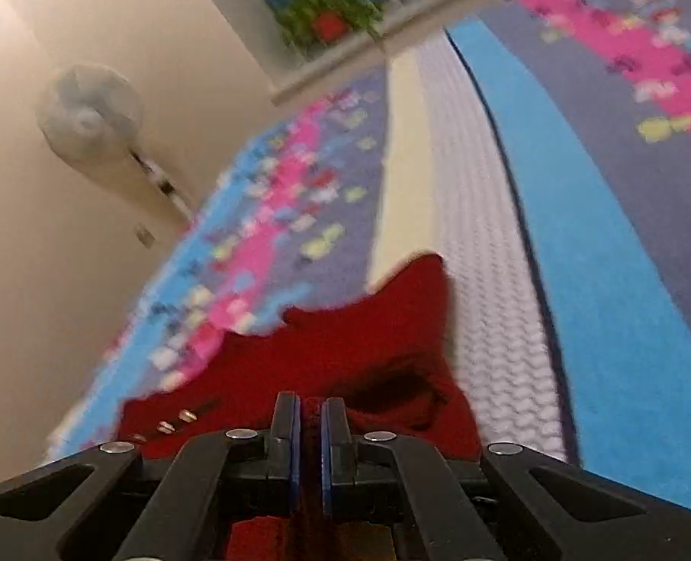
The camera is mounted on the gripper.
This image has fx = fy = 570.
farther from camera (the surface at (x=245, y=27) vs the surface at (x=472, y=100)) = The surface at (x=245, y=27)
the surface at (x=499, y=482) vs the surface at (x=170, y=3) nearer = The surface at (x=499, y=482)
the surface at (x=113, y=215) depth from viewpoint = 8 feet
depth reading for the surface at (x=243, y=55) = 7 feet
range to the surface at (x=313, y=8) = 7 feet
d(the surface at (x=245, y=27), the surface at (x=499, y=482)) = 8 feet
